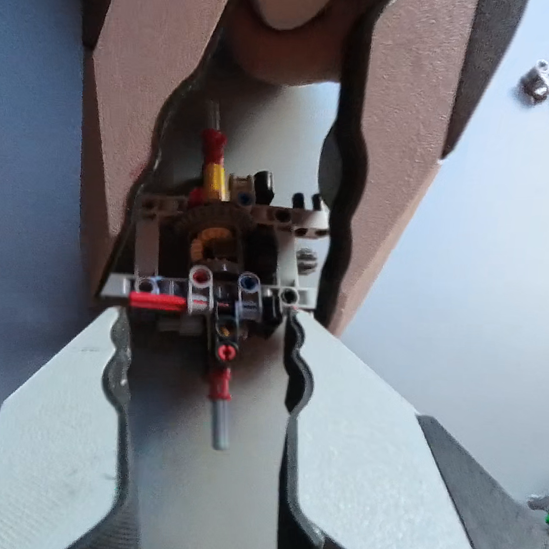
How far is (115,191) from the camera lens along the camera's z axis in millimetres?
125

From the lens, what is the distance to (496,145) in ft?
0.792

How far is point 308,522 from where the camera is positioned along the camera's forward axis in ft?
0.221

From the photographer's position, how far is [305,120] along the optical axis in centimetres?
22.3

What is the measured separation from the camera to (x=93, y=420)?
83mm

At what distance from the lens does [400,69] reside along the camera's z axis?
136 mm

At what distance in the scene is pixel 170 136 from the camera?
20.4cm

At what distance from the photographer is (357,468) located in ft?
0.260
